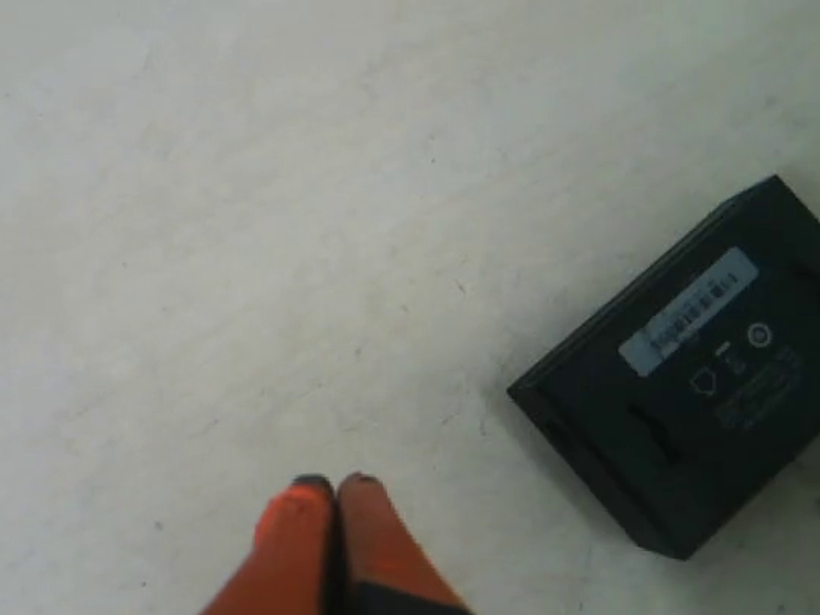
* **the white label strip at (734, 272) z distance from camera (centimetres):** 17.4
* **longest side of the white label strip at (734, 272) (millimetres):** 38
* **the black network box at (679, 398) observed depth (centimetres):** 16.9
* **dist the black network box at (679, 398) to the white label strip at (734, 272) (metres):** 0.033
